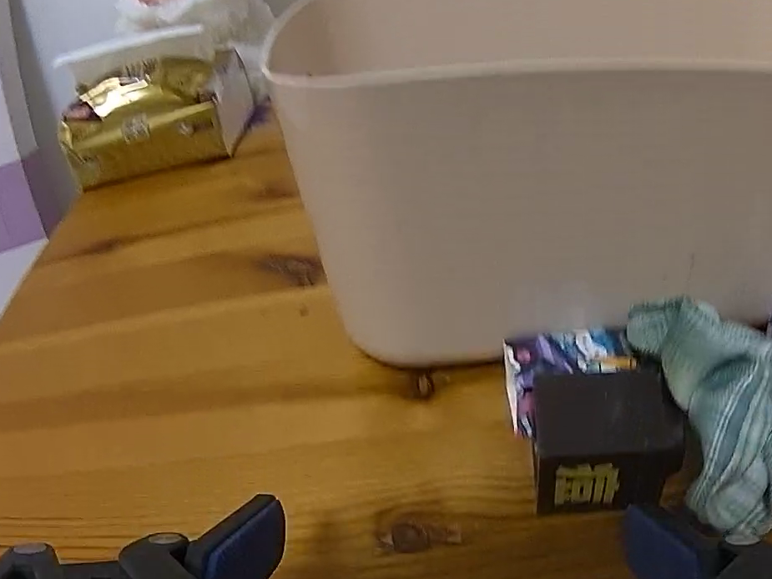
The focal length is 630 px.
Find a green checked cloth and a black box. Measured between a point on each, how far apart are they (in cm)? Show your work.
Green checked cloth: at (768, 409), depth ≈ 16.0 cm
Black box: at (610, 435), depth ≈ 17.4 cm
Offset in the image plane ≈ 4.4 cm
Depth offset = 17.4 − 16.0 = 1.4 cm
Straight-line distance = √(offset in the image plane² + depth offset²) = √(4.4² + 1.4²) = 4.6 cm
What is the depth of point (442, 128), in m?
0.16
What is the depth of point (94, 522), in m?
0.20
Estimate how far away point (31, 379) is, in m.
0.26
